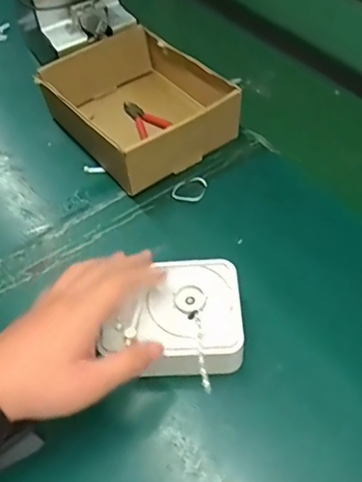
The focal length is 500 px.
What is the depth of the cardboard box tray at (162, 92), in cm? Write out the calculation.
Endpoints: (82, 148), (223, 77)
Actual span: about 20.4 cm
Span in pixels = sqrt((223 - 82)^2 + (148 - 77)^2) = 158 px
Distance = focal length * actual span / span in pixels = 500 * 20.4 / 158 = 64.6 cm
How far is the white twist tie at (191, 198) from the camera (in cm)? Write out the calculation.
Endpoints: (171, 196), (207, 184)
Actual span: about 4.6 cm
Span in pixels = sqrt((207 - 171)^2 + (196 - 184)^2) = 38 px
Distance = focal length * actual span / span in pixels = 500 * 4.6 / 38 = 60.5 cm
